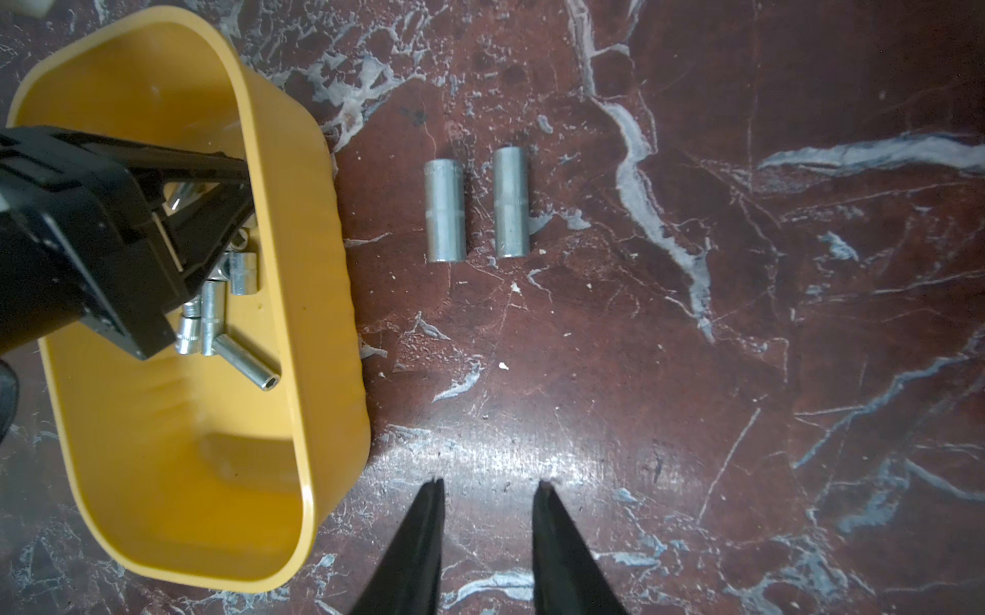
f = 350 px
Operator: Keeping the short silver steel socket near (227, 349) where it is, which way must the thin socket near (442, 171) be moved to reach it, right or left?
Options: left | right
Robot: left
Operator: Relative to the thin socket near (442, 171), is the short silver steel socket near (227, 349) up or down in the image?
Options: up | down
Robot: down
